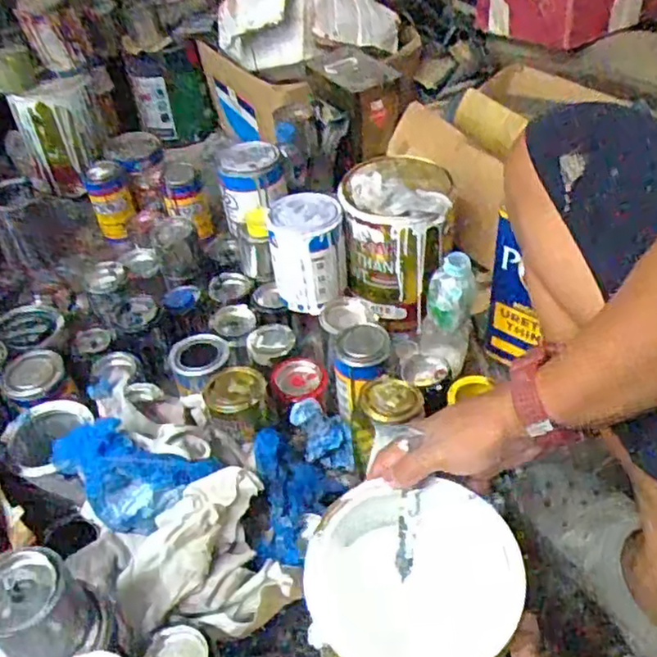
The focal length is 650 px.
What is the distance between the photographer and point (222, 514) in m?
0.680

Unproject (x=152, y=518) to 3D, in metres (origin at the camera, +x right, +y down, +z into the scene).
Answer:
(-0.185, 0.200, 0.684)

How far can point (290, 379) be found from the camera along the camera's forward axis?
2.804ft

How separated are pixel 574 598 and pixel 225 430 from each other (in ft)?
1.353

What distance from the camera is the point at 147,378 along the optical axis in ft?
2.919

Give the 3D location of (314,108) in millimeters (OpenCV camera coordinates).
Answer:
(-24, -371, 1099)

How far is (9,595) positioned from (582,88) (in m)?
1.177

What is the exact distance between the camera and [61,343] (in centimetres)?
88.3

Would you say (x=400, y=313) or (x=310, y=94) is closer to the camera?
(x=400, y=313)

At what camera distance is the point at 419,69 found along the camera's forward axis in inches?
49.92

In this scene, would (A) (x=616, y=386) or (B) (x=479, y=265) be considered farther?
(B) (x=479, y=265)

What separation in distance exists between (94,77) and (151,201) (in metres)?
0.331

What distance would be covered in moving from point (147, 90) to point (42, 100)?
0.211 metres

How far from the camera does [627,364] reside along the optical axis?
40.0 cm

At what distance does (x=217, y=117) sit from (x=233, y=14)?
0.255 metres

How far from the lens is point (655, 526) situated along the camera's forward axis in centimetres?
56.0

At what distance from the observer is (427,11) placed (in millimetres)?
1349

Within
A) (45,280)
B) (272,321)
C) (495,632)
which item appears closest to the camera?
(495,632)

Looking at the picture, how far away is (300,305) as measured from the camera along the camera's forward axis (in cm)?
92.7

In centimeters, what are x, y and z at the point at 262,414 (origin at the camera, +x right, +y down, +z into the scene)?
(-7.7, 10.0, 75.7)

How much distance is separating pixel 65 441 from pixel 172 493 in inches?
4.81

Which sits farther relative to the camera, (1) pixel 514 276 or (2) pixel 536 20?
(2) pixel 536 20

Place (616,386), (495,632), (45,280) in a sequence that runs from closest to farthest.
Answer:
1. (616,386)
2. (495,632)
3. (45,280)
